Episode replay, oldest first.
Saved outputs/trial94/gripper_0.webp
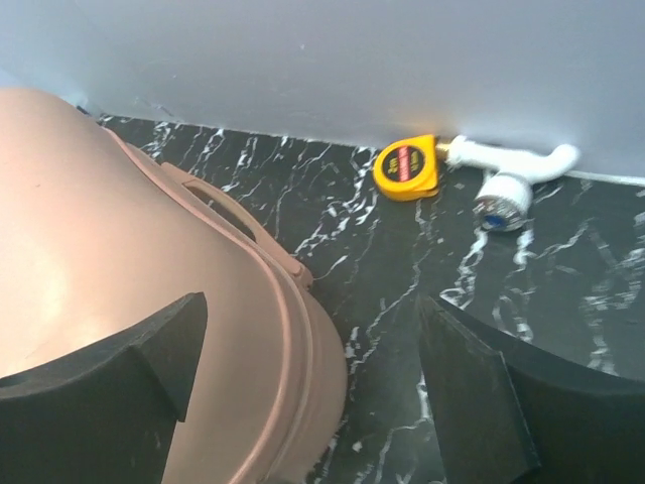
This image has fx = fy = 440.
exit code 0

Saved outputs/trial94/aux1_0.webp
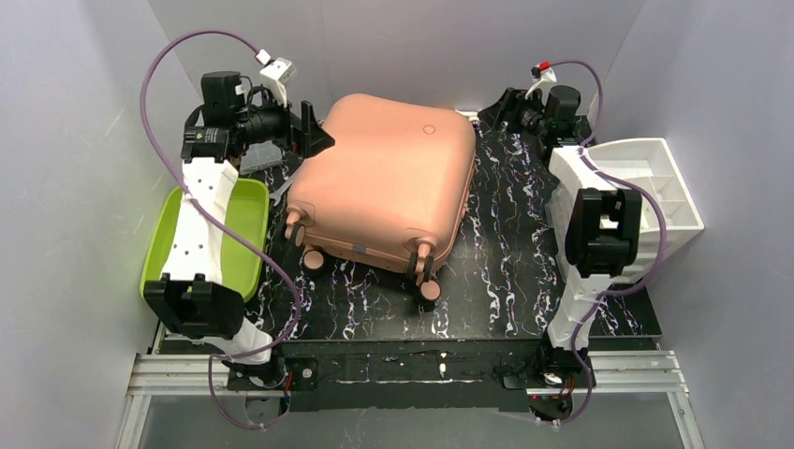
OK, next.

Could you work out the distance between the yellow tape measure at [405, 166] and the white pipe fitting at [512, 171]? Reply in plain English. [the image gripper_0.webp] Straight-line distance, the yellow tape measure at [405, 166] to the white pipe fitting at [512, 171]: 0.089 m.
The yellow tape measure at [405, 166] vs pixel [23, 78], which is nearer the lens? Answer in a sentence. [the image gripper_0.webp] Of the yellow tape measure at [405, 166] and pixel [23, 78], the lower depth value goes to the yellow tape measure at [405, 166].
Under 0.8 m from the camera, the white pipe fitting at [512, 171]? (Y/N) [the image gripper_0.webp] Y
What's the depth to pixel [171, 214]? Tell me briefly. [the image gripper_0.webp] The camera is separated from pixel [171, 214] by 0.212 m.
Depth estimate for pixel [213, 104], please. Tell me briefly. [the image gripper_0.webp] Pixel [213, 104] sits 0.514 m from the camera.
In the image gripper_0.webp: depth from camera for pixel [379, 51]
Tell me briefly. The camera depth at pixel [379, 51] is 0.333 m.
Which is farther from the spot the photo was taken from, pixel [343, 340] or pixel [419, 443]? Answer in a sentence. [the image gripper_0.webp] Comparing pixel [419, 443] and pixel [343, 340], the more distant object is pixel [343, 340].
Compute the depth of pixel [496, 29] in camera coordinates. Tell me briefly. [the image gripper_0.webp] From the lens, pixel [496, 29] is about 0.273 m away.
